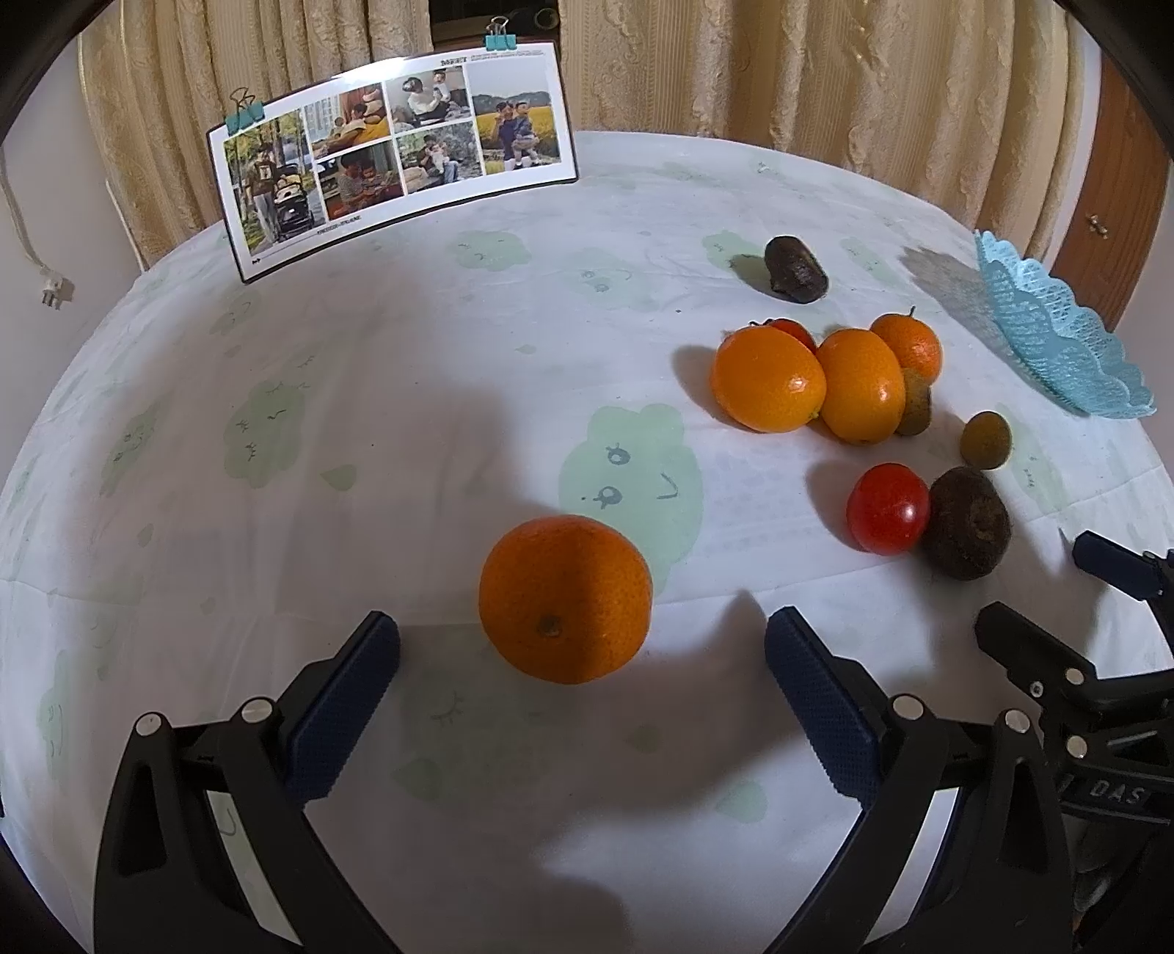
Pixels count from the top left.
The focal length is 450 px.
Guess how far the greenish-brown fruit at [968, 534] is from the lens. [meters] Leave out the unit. 0.107
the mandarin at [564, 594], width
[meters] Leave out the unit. 0.037
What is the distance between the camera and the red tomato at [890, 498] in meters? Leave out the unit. 0.114
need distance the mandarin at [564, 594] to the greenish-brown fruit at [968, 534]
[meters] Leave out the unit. 0.131
